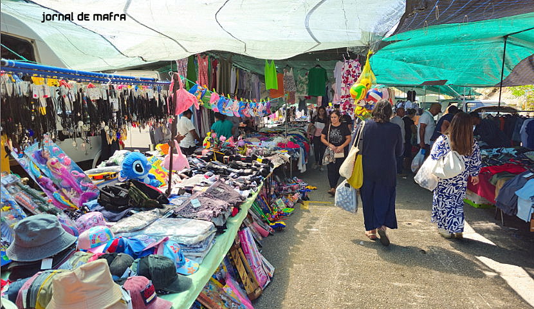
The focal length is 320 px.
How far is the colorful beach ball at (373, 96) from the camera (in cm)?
506.2
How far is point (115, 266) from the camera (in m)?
1.885
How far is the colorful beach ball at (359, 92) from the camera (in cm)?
523.0
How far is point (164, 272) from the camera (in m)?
1.917
